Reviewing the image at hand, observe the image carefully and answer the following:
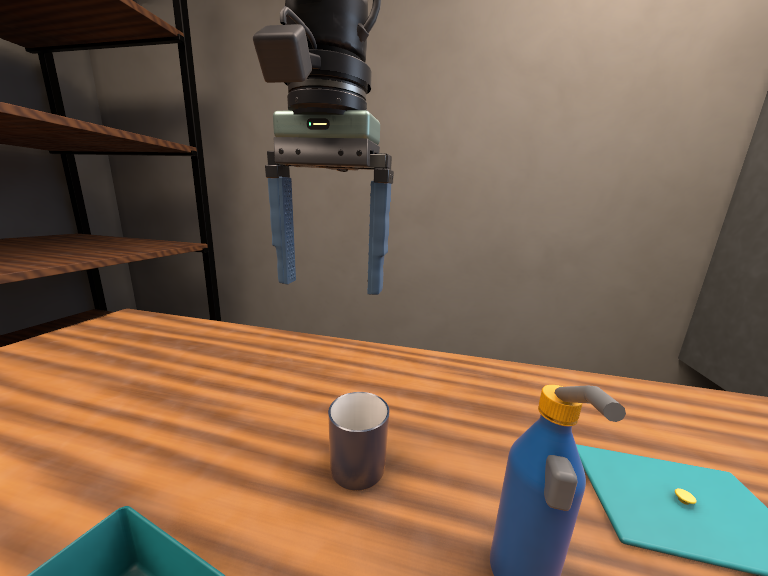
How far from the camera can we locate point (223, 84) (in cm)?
180.1

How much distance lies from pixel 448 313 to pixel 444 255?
0.36 meters

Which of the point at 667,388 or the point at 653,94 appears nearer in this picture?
the point at 667,388

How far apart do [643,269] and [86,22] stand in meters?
2.88

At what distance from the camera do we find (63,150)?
168.3cm

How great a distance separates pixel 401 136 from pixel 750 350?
1852 mm

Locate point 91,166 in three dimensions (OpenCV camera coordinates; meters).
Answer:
(-1.948, -0.809, 2.010)

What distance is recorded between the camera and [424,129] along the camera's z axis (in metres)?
1.63

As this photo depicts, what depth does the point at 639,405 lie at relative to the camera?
0.59 meters

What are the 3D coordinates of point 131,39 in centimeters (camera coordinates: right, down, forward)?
(-121.6, -119.7, 145.4)

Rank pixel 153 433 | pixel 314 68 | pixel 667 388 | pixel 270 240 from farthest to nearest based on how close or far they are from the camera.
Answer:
pixel 270 240, pixel 667 388, pixel 153 433, pixel 314 68

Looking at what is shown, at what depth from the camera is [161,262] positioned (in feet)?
7.32

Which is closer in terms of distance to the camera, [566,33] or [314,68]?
[314,68]

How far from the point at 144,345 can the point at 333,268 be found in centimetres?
126.6

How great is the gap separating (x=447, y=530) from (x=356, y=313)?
5.477ft

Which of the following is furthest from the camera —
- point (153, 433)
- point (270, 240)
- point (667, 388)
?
point (270, 240)

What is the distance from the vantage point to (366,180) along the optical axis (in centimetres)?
176.2

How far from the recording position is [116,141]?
4.292ft

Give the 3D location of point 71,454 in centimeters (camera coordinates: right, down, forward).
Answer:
(-43.9, 23.4, 42.4)

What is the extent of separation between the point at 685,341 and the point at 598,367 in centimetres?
42.6

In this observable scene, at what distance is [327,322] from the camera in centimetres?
205.6

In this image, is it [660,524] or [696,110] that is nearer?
[660,524]

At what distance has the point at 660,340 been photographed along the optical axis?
1639 millimetres
